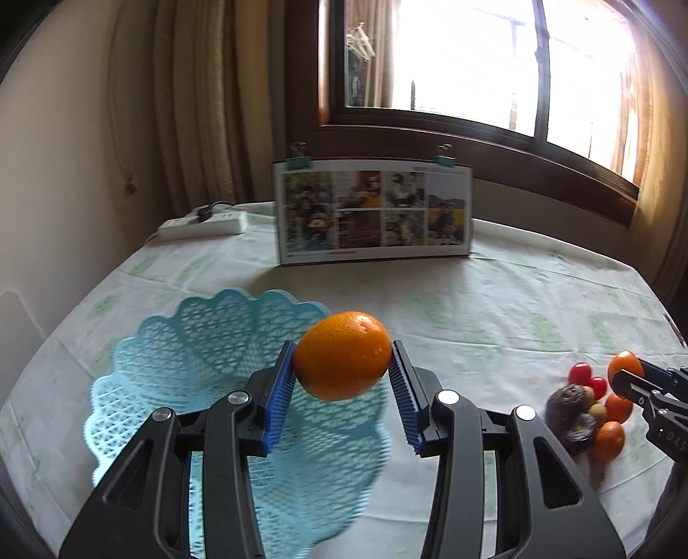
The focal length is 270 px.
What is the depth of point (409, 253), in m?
0.379
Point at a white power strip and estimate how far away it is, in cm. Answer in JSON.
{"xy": [228, 222], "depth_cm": 44.1}
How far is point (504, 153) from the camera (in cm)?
59.4
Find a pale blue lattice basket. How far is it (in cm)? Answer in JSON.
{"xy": [311, 488], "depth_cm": 12.8}
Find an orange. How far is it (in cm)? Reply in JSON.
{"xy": [342, 356], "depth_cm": 9.9}
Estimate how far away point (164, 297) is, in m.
0.299
